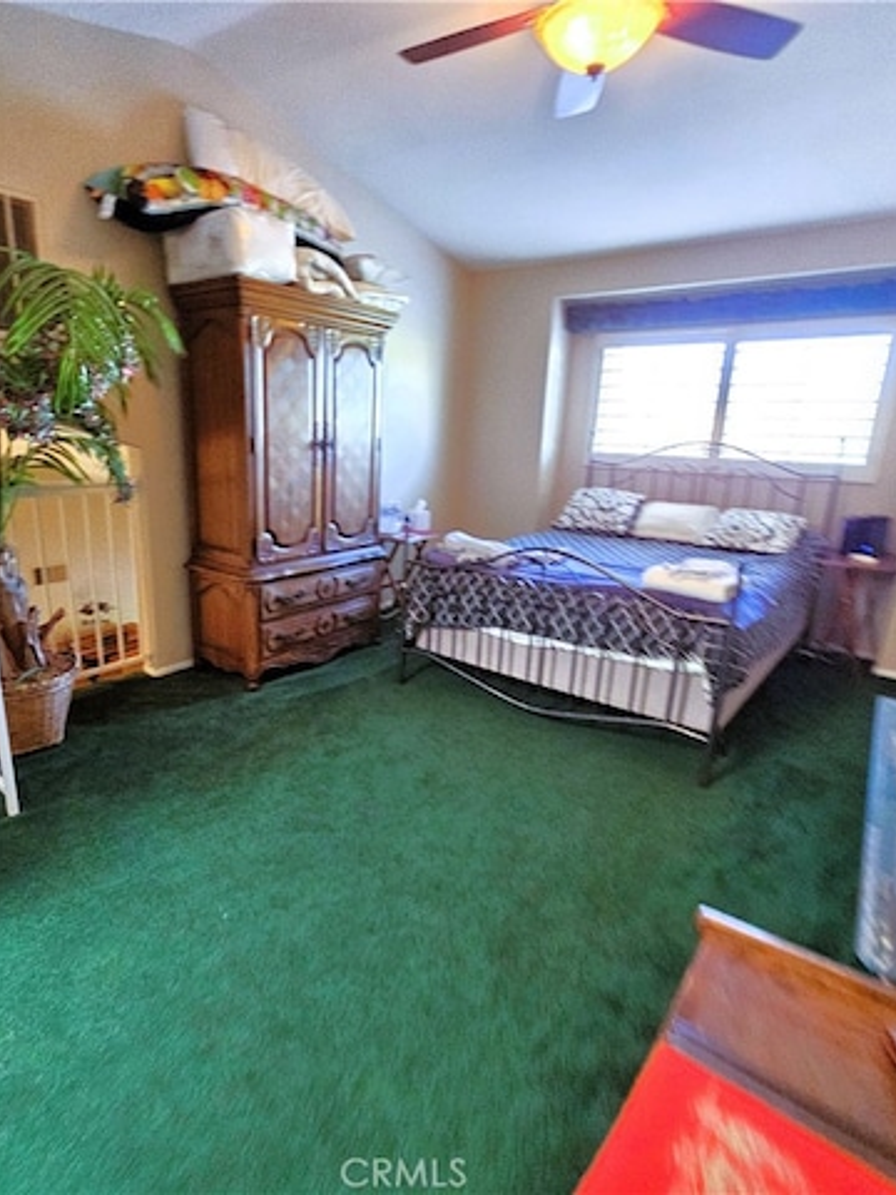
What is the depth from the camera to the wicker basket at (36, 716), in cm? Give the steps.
Edges: (39, 672), (39, 751)
Actual size parallel to the image plane ≈ 29.8 cm
Size in the image = 751 - 672 = 79 px
Focal length ≈ 630 px
Depth = focal length * actual size / size in the image = 630 * 29.8 / 79 = 237.6 cm
